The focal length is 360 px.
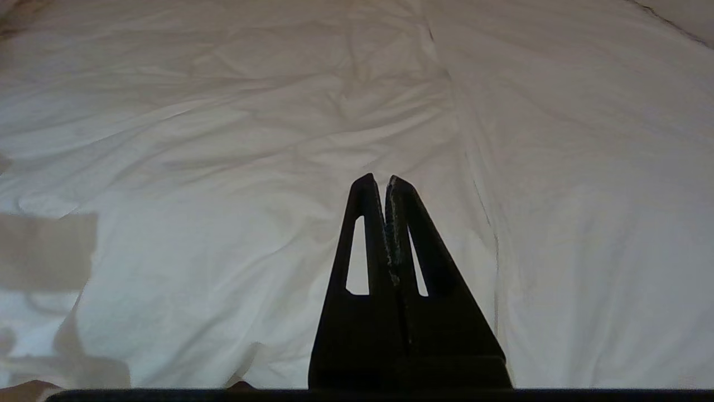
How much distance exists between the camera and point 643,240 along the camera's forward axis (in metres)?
0.33

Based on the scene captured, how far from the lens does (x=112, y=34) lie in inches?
31.40

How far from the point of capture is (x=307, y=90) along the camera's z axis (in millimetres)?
553

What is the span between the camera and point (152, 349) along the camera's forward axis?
337mm

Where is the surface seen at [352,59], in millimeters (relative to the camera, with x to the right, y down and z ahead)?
(-7, -266, 668)

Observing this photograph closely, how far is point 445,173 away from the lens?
0.40 metres

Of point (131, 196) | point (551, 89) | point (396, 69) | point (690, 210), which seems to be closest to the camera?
point (690, 210)

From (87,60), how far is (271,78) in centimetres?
38.6

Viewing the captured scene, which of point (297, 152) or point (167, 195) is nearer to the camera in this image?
point (167, 195)

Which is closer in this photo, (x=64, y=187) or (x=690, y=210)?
(x=690, y=210)

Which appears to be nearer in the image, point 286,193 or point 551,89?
point 286,193

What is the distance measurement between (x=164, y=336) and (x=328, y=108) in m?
0.36

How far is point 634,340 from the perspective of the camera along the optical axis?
0.961ft

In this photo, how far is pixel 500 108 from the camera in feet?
1.51

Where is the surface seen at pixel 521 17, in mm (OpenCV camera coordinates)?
(293, -331, 640)

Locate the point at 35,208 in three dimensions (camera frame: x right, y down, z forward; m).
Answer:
(-0.358, 0.005, 0.403)

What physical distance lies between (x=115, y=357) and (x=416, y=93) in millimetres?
490

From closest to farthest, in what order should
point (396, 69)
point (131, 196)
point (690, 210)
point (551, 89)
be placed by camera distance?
point (690, 210) < point (131, 196) < point (551, 89) < point (396, 69)

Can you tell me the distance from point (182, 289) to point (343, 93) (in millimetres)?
372

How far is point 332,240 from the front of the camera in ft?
1.20

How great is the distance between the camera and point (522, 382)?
0.959 ft

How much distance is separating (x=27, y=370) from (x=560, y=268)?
0.52 meters

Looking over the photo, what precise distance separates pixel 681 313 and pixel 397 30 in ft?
2.15
